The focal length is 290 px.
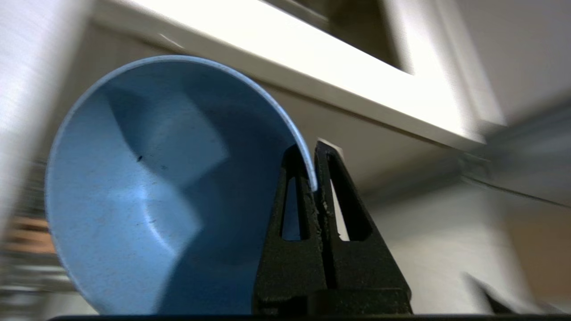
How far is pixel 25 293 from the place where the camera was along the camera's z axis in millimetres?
416

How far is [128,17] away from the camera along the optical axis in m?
0.309

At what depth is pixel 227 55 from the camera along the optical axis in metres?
0.362

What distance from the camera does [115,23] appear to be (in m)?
0.311

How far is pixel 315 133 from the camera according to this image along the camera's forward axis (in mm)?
529

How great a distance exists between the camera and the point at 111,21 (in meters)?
0.309
